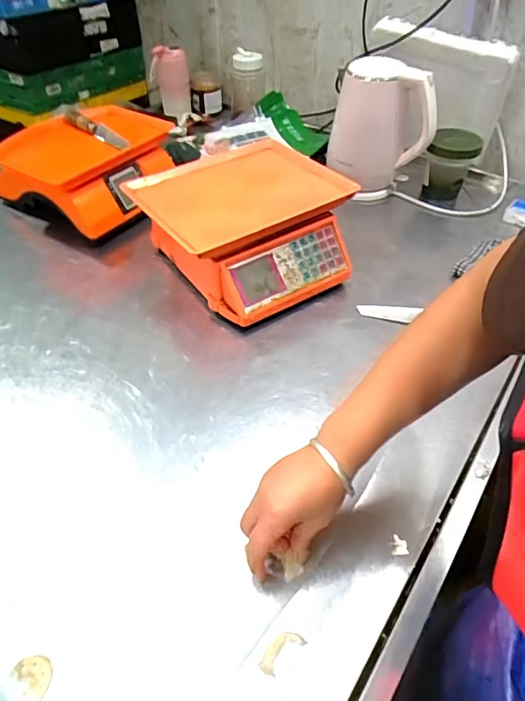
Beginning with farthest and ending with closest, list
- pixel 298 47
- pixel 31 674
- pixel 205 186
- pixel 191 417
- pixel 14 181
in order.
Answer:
pixel 298 47 > pixel 14 181 > pixel 205 186 > pixel 191 417 > pixel 31 674

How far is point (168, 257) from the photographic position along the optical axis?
786 mm

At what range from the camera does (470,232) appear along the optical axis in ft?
2.70

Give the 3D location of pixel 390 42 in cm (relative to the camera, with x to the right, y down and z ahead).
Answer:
(23.5, -56.2, 83.6)

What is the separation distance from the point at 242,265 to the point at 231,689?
47.4 cm

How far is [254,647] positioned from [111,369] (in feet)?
1.24

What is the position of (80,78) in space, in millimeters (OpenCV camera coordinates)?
(-508, -762, 1280)

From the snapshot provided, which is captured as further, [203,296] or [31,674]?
[203,296]

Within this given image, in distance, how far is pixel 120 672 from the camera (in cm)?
39.2

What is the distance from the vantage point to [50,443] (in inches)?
20.82

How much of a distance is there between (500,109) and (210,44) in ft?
2.88

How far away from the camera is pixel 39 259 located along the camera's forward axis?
804mm

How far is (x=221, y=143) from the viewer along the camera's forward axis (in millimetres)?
1017

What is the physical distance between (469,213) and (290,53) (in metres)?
0.61

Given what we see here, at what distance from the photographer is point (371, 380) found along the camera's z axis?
40.3 centimetres

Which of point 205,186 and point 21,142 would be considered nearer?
point 205,186

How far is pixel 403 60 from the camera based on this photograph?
2.625 feet

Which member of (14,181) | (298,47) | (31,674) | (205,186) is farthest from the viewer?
(298,47)

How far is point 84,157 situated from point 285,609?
0.78 m

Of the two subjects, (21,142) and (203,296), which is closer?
(203,296)

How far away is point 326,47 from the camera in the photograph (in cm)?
104.4

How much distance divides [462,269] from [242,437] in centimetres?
45.6

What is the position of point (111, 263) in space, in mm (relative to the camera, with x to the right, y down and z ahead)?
(-259, -148, 783)
